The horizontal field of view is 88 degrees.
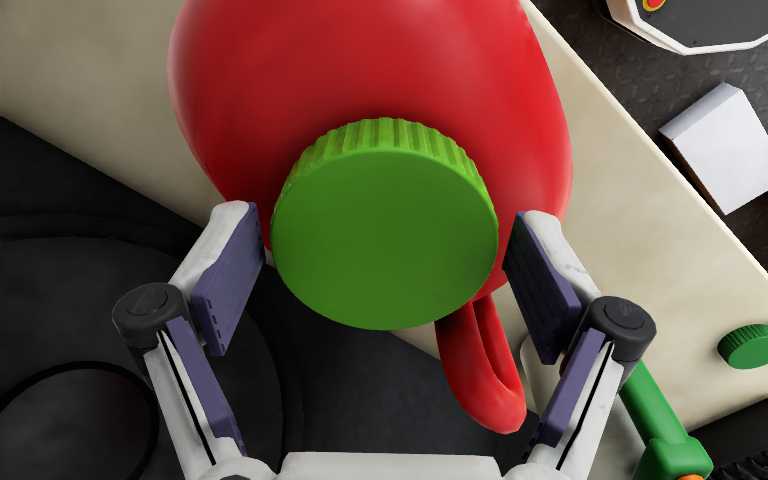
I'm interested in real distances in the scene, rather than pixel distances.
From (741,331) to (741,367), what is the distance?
54 mm

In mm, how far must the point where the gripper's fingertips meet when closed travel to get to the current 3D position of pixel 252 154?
58

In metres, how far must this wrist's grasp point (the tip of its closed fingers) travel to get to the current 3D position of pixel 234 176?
0.06

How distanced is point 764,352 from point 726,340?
0.132 ft

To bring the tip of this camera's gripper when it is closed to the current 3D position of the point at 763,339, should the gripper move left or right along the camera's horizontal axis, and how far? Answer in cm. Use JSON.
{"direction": "right", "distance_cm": 44.2}

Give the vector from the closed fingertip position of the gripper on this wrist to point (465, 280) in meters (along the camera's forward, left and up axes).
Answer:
(0.001, -0.027, -0.013)

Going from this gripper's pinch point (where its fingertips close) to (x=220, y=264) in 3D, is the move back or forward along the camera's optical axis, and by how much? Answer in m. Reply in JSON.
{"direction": "back", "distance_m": 0.030}

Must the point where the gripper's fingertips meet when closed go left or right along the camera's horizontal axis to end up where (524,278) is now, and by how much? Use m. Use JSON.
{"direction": "right", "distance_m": 0.043}

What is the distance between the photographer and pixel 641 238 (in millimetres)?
407

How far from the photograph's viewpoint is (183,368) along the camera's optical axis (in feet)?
0.26

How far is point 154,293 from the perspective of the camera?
0.09m

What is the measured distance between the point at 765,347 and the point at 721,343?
41mm

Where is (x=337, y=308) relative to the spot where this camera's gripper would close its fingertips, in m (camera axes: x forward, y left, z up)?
(0.009, 0.018, -0.024)

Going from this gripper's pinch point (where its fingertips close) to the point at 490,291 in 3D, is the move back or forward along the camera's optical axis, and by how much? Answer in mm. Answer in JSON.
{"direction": "forward", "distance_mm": 49}

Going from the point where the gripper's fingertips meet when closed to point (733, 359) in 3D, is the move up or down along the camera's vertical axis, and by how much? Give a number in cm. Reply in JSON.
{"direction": "down", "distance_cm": 14.5}

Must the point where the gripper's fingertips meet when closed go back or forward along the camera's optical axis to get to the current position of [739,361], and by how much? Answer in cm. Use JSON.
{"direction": "forward", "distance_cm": 35.5}

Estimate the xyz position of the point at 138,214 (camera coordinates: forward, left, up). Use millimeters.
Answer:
(370, 227, 24)

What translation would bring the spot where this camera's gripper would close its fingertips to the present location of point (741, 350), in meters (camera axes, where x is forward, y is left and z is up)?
(0.342, -0.427, -0.131)

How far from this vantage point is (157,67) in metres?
0.31

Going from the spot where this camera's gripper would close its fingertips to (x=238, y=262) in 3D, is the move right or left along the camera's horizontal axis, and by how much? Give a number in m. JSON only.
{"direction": "left", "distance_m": 0.044}
